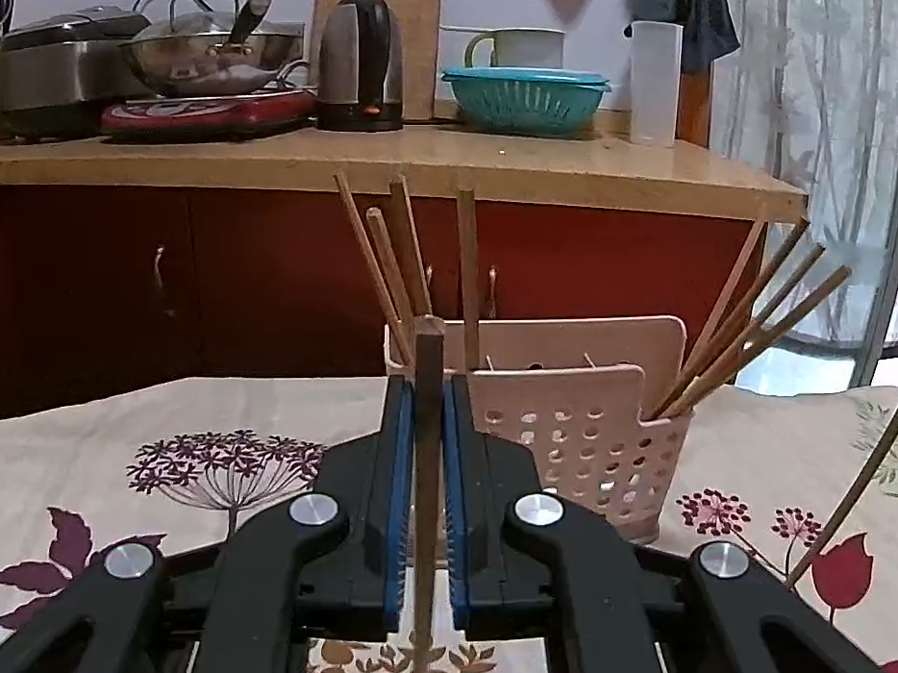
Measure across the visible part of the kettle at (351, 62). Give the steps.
Physical size ≈ 14.3 cm
Opposite edges: (317, 62), (402, 62)
Size in pixels = 402 - 317 = 85 px
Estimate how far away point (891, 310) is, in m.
1.275
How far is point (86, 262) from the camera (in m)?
0.765
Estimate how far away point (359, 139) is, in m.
0.847
